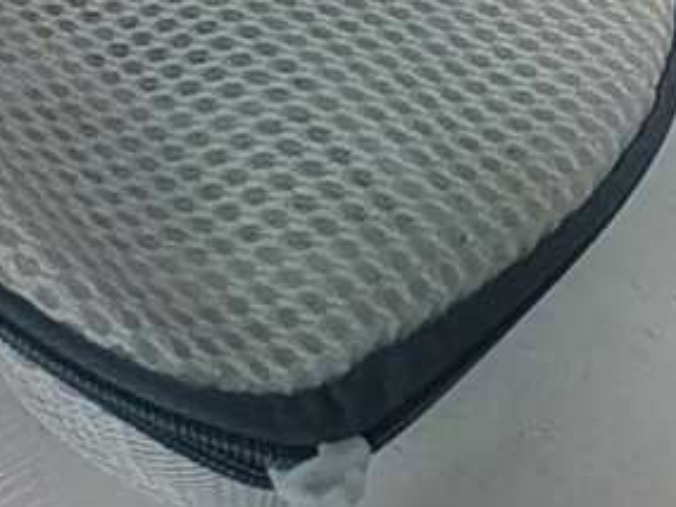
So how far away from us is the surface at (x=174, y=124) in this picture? 12.2 centimeters.
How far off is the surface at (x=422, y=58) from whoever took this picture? 13.0 centimeters.
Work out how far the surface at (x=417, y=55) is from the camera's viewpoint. 13.0 centimeters.
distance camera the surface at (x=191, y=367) 10.8 centimeters.
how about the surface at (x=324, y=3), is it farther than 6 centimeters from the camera Yes.
